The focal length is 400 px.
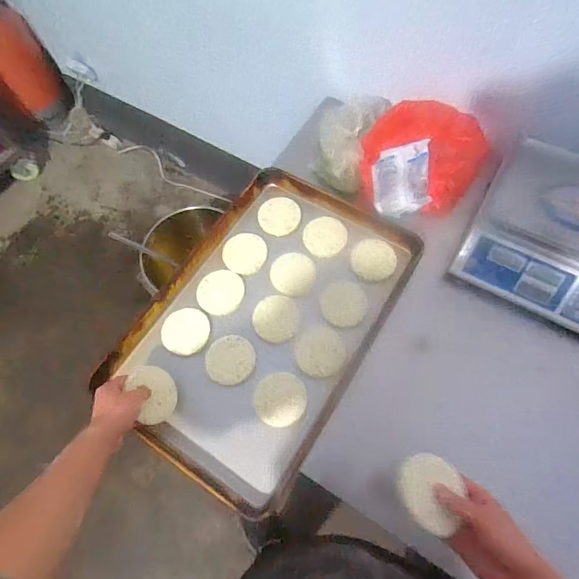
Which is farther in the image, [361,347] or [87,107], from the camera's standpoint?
[87,107]

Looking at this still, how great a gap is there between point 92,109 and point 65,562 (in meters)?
2.035

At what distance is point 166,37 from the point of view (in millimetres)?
1725

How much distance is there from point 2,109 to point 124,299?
3.554 feet

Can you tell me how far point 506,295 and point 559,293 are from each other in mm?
87

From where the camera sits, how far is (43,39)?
5.739 feet

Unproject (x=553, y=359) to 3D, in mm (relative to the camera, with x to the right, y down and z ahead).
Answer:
(548, 145, 830)

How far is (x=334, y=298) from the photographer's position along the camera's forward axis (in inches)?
31.89

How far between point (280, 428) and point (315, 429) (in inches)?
2.51

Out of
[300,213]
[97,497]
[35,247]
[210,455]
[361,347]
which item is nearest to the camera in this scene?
[210,455]

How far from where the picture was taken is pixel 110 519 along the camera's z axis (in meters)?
1.400

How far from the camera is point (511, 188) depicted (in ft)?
2.710

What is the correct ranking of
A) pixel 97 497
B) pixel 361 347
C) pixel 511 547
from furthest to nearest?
pixel 97 497, pixel 361 347, pixel 511 547

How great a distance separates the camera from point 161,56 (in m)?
1.764

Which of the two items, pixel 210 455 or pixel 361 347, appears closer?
pixel 210 455

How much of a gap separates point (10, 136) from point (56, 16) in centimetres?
63.3

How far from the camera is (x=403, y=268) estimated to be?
82.2 centimetres

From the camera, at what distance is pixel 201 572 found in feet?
4.330

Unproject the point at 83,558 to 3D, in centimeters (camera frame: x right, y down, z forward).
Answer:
(-70.3, 91.7, 136.5)

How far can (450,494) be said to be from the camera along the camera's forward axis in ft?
1.687

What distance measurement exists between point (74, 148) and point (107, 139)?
16.9 cm

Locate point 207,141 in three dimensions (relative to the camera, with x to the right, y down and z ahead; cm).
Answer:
(-39.7, -71.6, 193.2)

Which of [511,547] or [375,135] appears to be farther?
[375,135]
